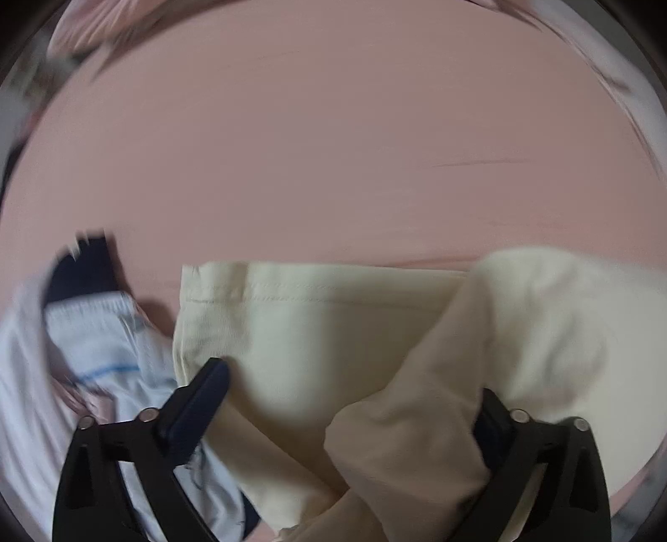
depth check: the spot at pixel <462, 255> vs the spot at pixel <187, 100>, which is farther spot at pixel <187, 100>
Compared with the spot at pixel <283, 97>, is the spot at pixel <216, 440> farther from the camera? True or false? false
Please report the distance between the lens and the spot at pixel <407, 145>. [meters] 0.138
